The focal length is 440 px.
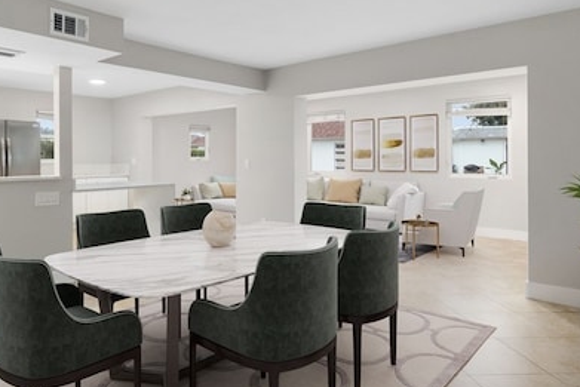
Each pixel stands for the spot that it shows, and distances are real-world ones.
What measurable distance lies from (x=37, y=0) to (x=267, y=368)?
9.98ft

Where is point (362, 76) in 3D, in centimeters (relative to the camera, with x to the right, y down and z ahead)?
(79, -133, 502)

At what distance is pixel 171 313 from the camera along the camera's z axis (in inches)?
78.3

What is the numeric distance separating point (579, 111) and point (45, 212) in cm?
474

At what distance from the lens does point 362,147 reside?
8.28 meters

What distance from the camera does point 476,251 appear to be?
6.21 metres

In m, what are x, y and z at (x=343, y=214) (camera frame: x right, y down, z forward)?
(0.41, 0.16, 3.64)

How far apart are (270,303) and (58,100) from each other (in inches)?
131

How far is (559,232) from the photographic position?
4.02m

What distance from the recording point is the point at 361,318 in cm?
241

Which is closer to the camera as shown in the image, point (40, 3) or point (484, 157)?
point (40, 3)

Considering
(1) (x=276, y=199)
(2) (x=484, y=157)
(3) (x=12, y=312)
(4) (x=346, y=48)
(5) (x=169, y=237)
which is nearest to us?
(3) (x=12, y=312)

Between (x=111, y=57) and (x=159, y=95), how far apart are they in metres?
3.49

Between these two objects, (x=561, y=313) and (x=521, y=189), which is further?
(x=521, y=189)

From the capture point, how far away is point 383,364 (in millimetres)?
2747

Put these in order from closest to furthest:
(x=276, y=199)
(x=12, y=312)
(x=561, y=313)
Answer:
1. (x=12, y=312)
2. (x=561, y=313)
3. (x=276, y=199)

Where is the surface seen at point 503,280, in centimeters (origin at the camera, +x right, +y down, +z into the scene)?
(213, 88, 475)

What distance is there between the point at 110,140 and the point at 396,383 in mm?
7414

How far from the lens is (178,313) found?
2024 millimetres

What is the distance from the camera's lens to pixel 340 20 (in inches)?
152

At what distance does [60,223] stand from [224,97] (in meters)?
3.32

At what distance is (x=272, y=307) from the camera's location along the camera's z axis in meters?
1.80

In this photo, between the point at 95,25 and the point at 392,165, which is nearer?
the point at 95,25
